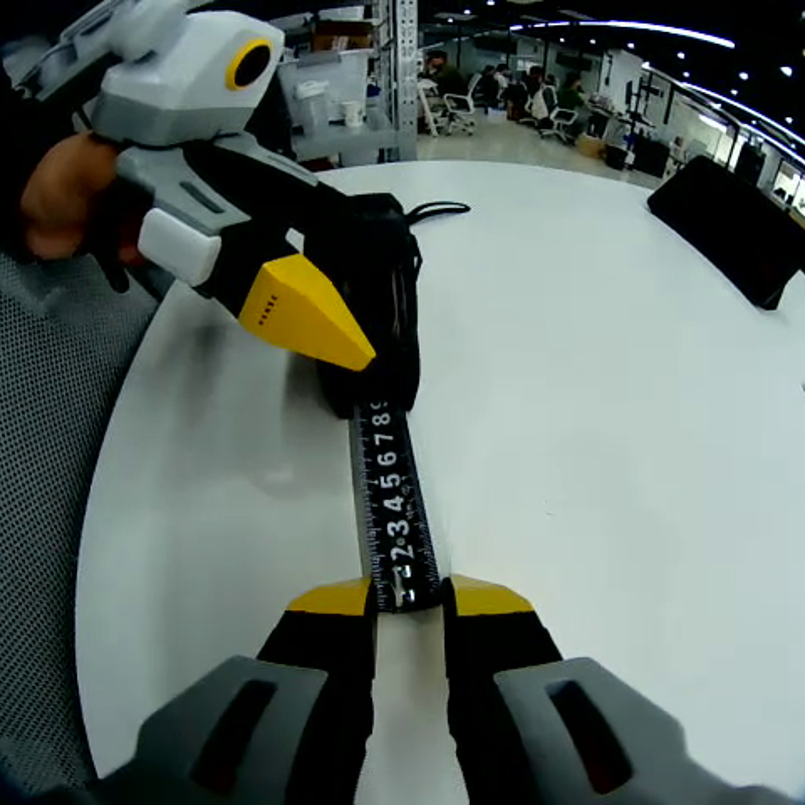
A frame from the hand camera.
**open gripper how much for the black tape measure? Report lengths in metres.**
0.025

